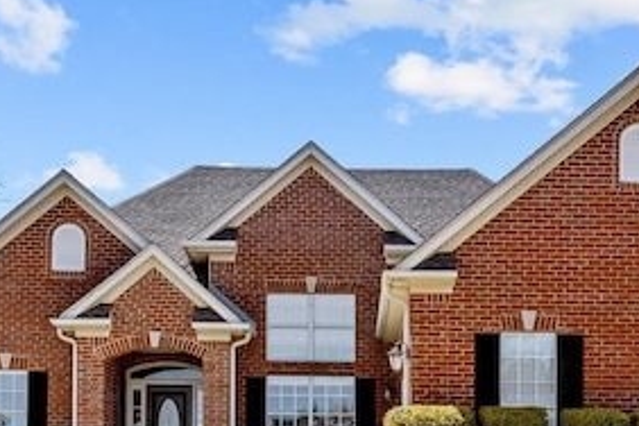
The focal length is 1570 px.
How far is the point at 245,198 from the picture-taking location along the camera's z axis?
3161 centimetres

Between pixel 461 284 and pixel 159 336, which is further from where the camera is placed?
pixel 159 336

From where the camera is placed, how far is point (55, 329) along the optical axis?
102 ft

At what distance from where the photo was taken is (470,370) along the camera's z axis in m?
23.9

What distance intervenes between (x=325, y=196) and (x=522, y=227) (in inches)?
314

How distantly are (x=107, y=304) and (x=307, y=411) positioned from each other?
457 cm

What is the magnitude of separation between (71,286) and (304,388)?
5091mm

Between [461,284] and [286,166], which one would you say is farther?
[286,166]

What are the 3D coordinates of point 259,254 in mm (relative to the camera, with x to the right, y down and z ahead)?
(-1208, 846, 31622)

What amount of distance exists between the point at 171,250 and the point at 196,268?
43.9 inches

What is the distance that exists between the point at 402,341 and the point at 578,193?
5175 millimetres

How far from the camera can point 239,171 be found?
38422mm

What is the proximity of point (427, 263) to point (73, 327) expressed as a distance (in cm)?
833

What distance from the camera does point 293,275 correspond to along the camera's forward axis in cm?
3159

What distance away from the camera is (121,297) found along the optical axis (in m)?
29.4

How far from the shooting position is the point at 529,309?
24166mm

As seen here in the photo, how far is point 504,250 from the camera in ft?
79.6

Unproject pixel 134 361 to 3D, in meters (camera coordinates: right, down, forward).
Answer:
(-3.64, 2.93, 31.02)

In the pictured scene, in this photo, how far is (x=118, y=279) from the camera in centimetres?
2922

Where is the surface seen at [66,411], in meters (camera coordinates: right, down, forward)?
(-4.97, 3.90, 30.93)
